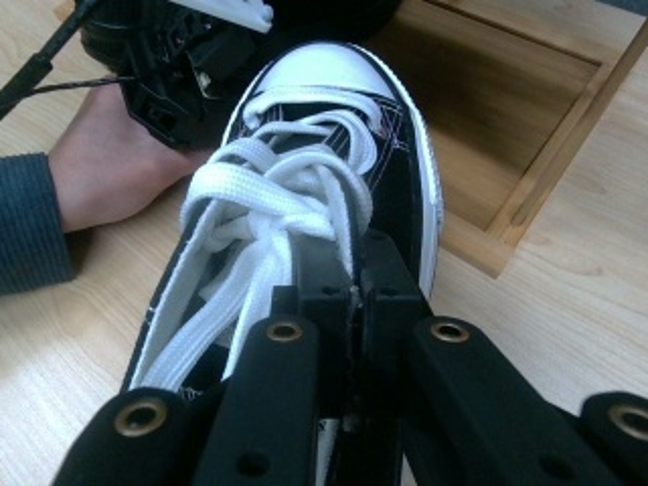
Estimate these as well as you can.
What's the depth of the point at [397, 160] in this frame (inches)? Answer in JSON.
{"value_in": 5.7}
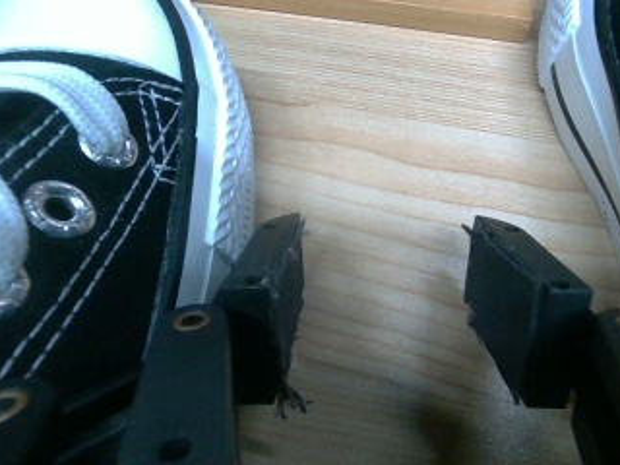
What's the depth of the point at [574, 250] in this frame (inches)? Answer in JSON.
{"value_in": 4.4}
